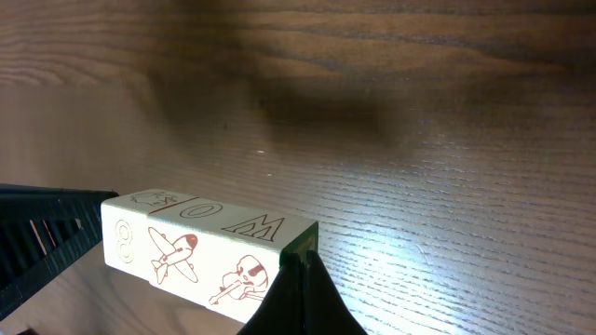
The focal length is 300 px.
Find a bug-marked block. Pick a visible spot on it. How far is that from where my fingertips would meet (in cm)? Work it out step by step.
Where the fingertips would meet: pixel (294, 277), depth ≈ 9.5 cm
Bug-marked block: pixel (203, 246), depth ≈ 10.5 cm
Forward = object depth − fingertip depth = 10.5 − 9.5 = 1.0 cm
Right of the fingertips ≈ -3.2 cm
Down from the fingertips ≈ -0.7 cm
Distance = √(forward² + right² + down²) = √(1.0² + (-3.2)² + (-0.7)²) = 3.4 cm
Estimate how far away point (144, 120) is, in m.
0.281
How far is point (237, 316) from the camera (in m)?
0.103
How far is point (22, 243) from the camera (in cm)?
12.3
